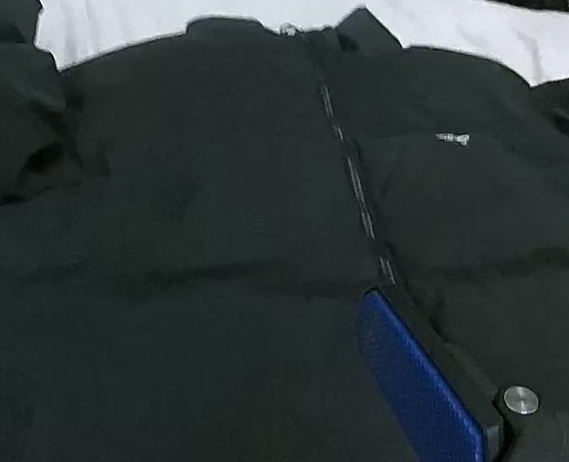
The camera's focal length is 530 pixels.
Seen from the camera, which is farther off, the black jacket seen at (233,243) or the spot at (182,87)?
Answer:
spot at (182,87)
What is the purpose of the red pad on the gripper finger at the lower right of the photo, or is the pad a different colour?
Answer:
The pad is blue, not red.
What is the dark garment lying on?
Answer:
A white fabric surface.
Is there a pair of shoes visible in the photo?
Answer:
No, there are no shoes visible in the photo.
